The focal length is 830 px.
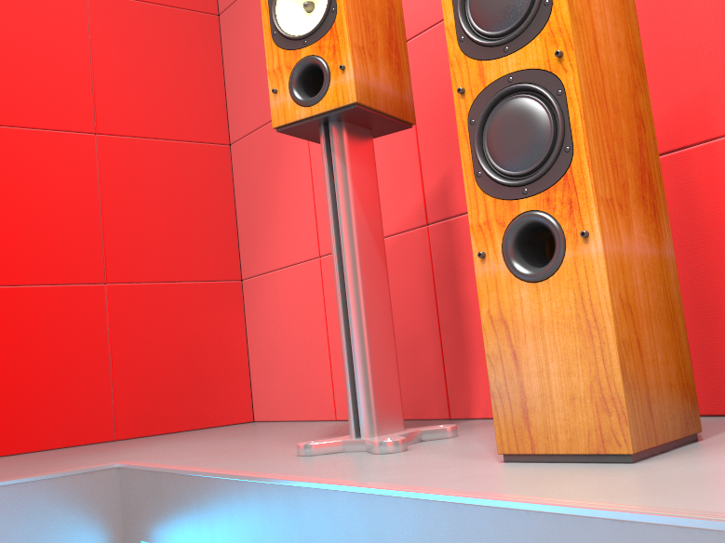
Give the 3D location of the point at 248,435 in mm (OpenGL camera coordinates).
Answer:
(-310, -448, -2246)

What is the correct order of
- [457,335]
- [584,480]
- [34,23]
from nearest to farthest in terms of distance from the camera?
[584,480] → [457,335] → [34,23]

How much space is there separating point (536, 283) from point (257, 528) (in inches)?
22.8

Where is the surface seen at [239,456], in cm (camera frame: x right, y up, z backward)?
(-25, -38, -168)

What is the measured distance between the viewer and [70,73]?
266 cm

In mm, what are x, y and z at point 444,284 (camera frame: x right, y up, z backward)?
(207, -34, -2101)

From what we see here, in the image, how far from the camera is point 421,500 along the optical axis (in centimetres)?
99

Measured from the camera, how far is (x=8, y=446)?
93.8 inches

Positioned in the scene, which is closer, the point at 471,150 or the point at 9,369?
the point at 471,150

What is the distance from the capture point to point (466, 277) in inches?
80.2

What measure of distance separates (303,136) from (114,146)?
1.25 meters

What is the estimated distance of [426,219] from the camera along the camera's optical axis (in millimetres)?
2151

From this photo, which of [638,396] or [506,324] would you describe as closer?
[638,396]

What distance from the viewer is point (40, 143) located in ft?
8.44

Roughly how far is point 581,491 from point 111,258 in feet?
6.78

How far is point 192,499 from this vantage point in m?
1.48

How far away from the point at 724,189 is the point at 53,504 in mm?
1440

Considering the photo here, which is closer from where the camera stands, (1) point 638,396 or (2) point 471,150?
(1) point 638,396

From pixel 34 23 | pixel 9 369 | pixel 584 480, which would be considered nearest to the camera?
pixel 584 480

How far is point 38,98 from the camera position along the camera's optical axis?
2589mm

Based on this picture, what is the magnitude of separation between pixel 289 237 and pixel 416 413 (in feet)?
2.57

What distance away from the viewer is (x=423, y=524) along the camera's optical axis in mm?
984

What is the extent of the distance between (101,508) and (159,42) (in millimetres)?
1750
